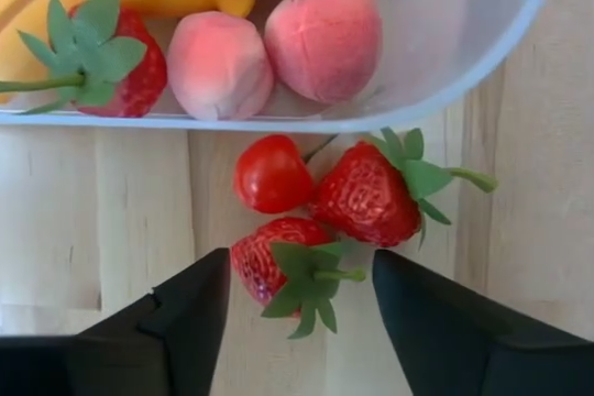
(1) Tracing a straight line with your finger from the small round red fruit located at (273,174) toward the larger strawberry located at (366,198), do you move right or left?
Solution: right
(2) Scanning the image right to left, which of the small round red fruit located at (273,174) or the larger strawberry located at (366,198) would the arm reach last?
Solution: the small round red fruit
